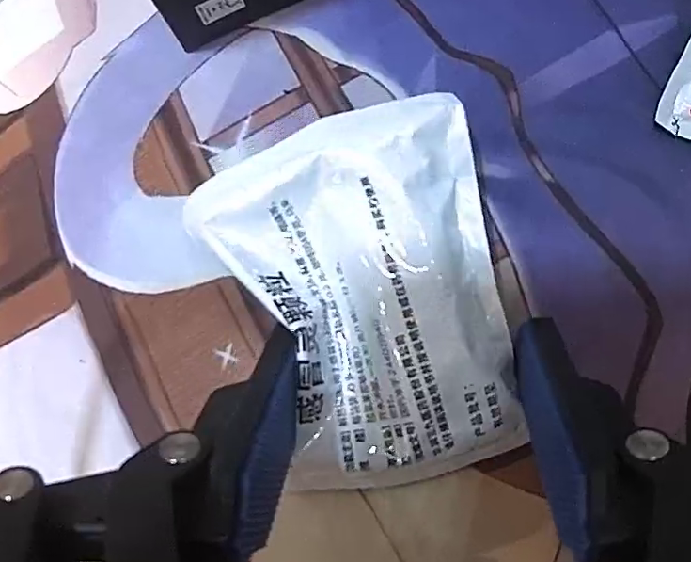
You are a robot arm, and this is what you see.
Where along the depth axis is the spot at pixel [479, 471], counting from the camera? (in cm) 12.6 cm
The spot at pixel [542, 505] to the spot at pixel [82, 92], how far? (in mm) 166 mm
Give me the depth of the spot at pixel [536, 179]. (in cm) 13.4 cm
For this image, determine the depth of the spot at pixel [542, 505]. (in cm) 12.2 cm
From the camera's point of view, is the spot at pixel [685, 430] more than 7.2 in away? no
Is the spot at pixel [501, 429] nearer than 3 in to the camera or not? no
